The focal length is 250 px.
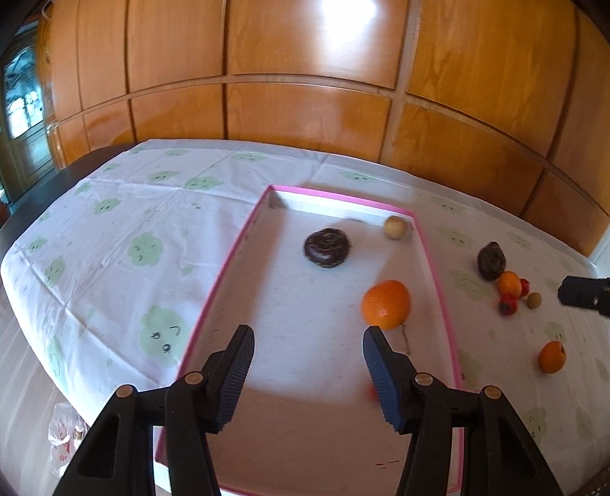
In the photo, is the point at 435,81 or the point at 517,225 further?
the point at 517,225

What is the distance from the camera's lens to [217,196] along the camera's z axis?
1.076 feet

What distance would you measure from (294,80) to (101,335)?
531mm

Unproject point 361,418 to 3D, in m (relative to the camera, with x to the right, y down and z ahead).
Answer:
(0.038, 0.115, 0.136)

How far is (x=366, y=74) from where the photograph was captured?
38.1 cm

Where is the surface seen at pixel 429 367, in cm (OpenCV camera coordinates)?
(10.2, 9.7, 16.6)

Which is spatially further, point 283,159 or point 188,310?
point 283,159

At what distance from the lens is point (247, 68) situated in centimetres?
42.6

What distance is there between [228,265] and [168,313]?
0.232 feet

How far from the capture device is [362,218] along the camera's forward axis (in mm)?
302

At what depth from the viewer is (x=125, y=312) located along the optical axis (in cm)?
17.9

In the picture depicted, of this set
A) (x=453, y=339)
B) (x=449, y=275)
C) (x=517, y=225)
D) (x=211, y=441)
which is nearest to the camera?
(x=211, y=441)

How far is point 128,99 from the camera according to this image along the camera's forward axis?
520 mm

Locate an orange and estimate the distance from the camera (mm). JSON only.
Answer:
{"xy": [386, 304], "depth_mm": 172}

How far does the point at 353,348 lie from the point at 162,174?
1.389 ft

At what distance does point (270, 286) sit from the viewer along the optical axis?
0.703 feet

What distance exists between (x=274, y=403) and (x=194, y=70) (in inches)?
26.43

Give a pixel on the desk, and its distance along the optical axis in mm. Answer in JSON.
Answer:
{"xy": [109, 234], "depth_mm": 262}

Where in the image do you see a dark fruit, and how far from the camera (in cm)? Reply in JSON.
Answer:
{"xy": [328, 248], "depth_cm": 22.5}

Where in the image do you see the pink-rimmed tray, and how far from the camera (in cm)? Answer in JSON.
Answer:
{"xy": [213, 294], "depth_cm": 17.1}

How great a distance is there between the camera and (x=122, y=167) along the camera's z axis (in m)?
0.438
